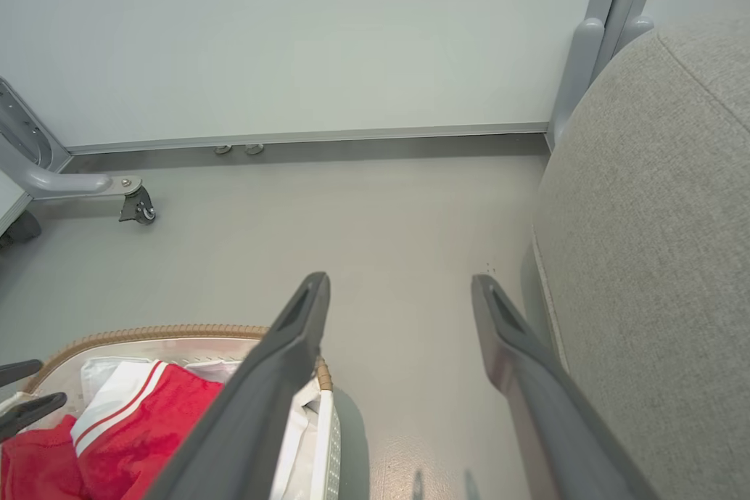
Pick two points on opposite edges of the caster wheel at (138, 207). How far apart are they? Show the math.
Real size ≈ 6.3 cm
Opposite edges: (137, 221), (141, 186)
Size in the image = √((141 - 137)² + (221 - 186)²) = 35 px
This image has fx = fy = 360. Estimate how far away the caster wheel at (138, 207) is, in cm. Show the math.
Depth = focal length · real size / size in the image = 360 · 6.3 / 35 = 64.8 cm
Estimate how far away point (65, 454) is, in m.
0.302
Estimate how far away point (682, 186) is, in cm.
19.0
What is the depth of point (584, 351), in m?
0.269
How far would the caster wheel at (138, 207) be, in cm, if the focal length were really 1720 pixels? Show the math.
Depth = focal length · real size / size in the image = 1720 · 6.3 / 35 = 309.6 cm
